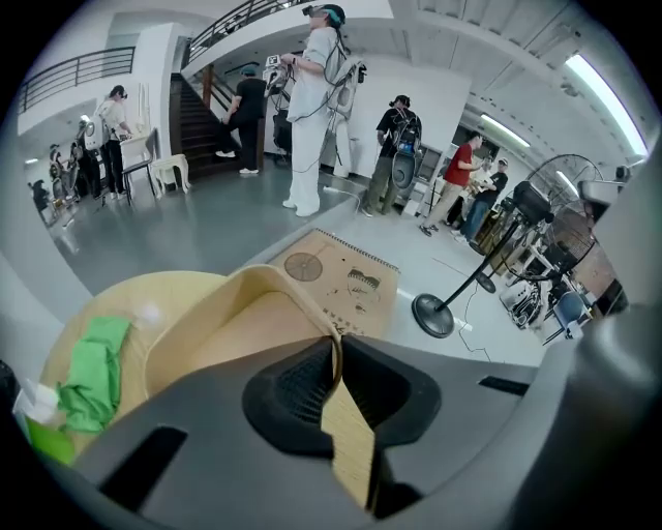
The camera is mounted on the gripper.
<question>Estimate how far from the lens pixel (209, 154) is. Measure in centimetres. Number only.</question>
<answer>177.1</answer>
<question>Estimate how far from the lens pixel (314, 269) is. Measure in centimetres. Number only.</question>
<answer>101.6</answer>
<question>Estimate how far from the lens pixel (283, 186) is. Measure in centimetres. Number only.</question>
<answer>180.4</answer>
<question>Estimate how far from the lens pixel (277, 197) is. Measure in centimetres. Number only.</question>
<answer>152.8</answer>
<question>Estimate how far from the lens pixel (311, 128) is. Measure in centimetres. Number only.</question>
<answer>85.9</answer>
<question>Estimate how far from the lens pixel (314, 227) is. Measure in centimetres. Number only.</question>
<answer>136.9</answer>
